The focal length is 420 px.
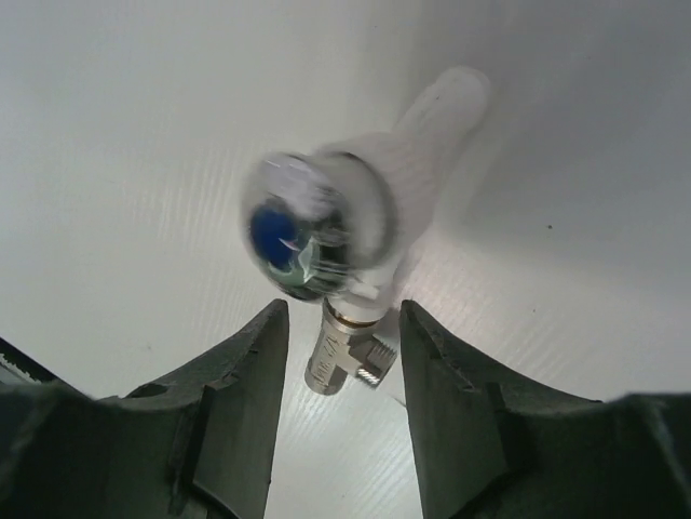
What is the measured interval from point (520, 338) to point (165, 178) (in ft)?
0.605

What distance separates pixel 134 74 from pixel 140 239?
89 millimetres

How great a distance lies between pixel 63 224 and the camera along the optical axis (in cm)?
25.8

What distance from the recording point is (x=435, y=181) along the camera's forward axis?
6.32 inches

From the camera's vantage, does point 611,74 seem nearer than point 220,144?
Yes

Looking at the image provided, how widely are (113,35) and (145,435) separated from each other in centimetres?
20.5

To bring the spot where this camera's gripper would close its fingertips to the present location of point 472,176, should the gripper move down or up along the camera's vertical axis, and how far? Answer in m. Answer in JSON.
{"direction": "up", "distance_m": 0.048}

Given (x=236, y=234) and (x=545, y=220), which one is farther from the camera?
(x=236, y=234)

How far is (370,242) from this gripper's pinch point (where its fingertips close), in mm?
48

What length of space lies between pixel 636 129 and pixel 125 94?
0.698 feet

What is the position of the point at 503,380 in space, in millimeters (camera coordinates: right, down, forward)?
(29, 23, 80)

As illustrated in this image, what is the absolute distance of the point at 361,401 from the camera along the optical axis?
0.227 m

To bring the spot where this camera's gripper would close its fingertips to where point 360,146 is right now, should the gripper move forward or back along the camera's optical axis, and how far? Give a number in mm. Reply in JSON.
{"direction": "back", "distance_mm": 38}

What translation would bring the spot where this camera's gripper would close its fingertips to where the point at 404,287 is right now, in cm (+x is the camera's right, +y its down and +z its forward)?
(2.6, -0.5, 3.8)

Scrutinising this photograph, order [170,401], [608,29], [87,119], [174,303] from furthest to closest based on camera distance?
[174,303] > [87,119] > [608,29] > [170,401]

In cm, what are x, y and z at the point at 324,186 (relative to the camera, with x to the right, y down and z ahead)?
(-0.6, -1.7, 10.0)

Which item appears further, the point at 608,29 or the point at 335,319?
the point at 335,319

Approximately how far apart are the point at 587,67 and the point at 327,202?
3.83 inches

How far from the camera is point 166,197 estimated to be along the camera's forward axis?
0.217 m

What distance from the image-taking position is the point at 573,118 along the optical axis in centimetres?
13.8

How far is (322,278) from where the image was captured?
106mm

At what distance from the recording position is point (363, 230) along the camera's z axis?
104 millimetres

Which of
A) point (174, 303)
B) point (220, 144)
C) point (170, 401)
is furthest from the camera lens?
point (174, 303)

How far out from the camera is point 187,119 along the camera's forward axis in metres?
0.193

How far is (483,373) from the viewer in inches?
3.28

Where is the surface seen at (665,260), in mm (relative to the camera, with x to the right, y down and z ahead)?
(110, 0, 145)

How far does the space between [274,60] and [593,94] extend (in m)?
0.115
